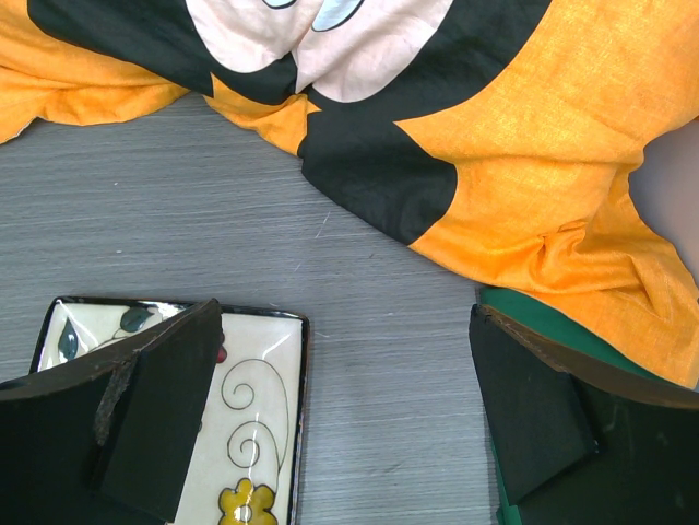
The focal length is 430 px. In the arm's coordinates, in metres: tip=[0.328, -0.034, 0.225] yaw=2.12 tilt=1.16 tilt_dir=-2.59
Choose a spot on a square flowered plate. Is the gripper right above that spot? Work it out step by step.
Square flowered plate: pixel (241, 480)
Where the gripper would land: (346, 356)
Error right in the picture: about -0.077 m
Error up in the picture: about -0.093 m
Picture right, in the arm's axes = (cos(yaw), sin(yaw)) = (cos(2.12), sin(2.12)) = (-0.522, 0.853)
Picture up, in the arm's axes = (-sin(yaw), cos(yaw)) = (-0.853, -0.522)
Move = error right * picture right + error up * picture up = -0.077 * (-0.522, 0.853) + (-0.093) * (-0.853, -0.522) = (0.120, -0.017) m
New position = tip + move = (0.328, -0.034) + (0.120, -0.017) = (0.448, -0.051) m
Distance to move = sqrt(0.120^2 + (-0.017)^2) = 0.121 m
Lined up (within 0.02 m)? 0.121 >= 0.02, so no
